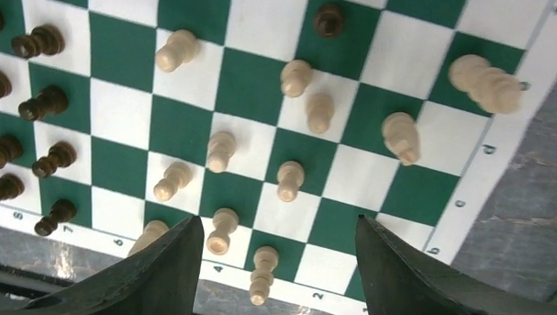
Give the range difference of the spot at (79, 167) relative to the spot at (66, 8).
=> 4.3 cm
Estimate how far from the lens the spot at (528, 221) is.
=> 23.6 cm
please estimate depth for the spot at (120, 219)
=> 27.1 cm
